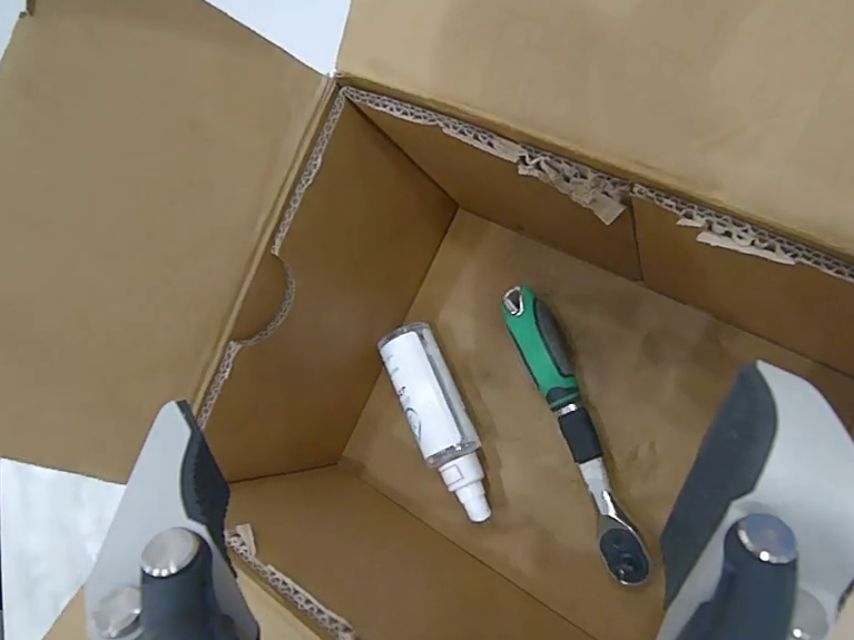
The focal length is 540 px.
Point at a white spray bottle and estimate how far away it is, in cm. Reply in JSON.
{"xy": [430, 420], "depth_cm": 37.6}
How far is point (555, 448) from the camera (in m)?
0.374
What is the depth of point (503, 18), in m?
0.223
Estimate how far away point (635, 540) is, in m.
0.338
